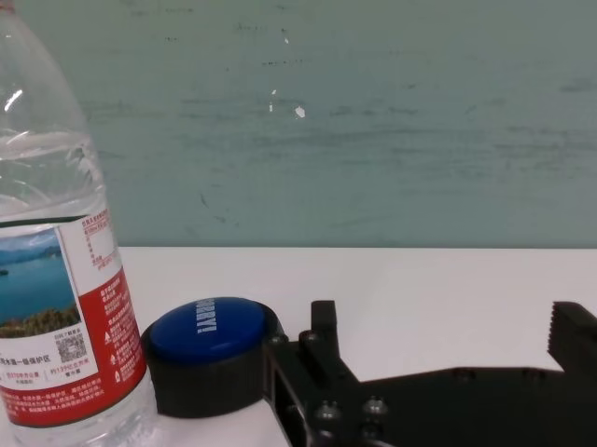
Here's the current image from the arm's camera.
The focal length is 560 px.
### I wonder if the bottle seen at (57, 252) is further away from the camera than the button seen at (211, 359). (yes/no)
No.

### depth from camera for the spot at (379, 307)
About 15.5 in from the camera.

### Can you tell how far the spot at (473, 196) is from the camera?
18.4 in from the camera.

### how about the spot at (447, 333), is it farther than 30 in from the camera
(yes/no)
No.

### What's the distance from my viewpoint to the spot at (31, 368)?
Maybe 9.0 in.

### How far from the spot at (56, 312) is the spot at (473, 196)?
They're about 13.5 in apart.

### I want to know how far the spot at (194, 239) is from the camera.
About 21.9 in from the camera.

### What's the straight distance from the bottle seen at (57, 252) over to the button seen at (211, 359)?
My estimate is 3.9 in.

